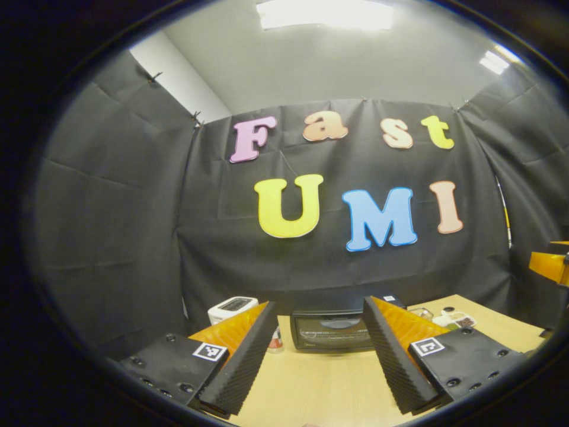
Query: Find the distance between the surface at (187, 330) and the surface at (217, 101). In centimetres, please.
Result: 248
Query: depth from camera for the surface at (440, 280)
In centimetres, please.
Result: 67
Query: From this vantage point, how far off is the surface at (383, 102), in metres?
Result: 0.95
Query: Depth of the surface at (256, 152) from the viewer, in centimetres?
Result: 107
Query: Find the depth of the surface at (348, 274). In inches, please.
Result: 32
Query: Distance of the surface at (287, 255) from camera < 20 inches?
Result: No.
